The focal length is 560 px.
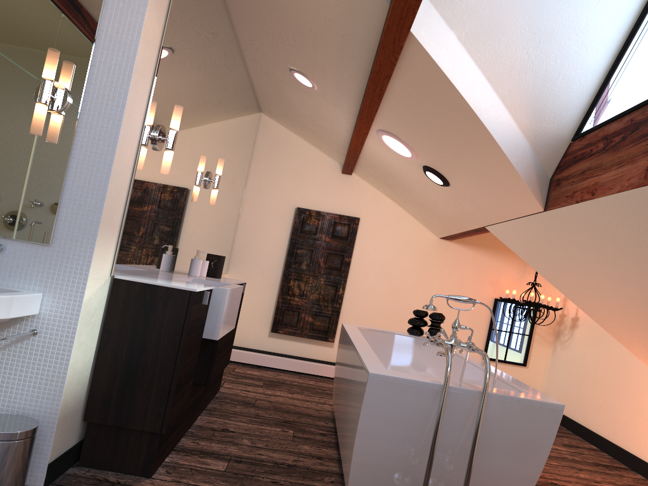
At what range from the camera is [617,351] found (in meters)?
4.52

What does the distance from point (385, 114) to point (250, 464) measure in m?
2.20

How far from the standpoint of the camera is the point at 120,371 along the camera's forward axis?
2449 mm

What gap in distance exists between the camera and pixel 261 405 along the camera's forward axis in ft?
13.2

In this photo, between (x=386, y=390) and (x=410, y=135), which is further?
(x=410, y=135)

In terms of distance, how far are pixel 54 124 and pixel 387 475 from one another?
197 cm

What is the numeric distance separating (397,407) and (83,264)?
1.37 metres

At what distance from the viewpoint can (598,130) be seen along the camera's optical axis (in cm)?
268

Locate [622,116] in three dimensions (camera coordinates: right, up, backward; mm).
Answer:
(1314, 657, -2469)

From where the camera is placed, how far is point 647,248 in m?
2.36

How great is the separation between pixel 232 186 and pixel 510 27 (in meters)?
2.93

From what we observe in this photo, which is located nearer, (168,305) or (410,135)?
(168,305)

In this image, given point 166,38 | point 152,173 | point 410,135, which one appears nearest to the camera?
point 166,38

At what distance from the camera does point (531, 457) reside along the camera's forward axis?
2311mm

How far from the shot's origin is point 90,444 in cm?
247

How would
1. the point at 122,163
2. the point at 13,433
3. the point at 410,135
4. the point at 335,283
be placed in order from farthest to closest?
the point at 335,283
the point at 410,135
the point at 122,163
the point at 13,433

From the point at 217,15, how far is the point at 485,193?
1.96 meters

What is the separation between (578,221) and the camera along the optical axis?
280 centimetres

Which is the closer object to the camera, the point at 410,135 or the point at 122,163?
the point at 122,163

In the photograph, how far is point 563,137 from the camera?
294 cm

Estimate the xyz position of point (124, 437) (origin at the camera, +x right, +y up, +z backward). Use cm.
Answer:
(-88, -76, -247)

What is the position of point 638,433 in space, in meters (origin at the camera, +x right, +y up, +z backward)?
(2.28, -1.21, -4.06)

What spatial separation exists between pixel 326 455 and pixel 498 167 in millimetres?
1872
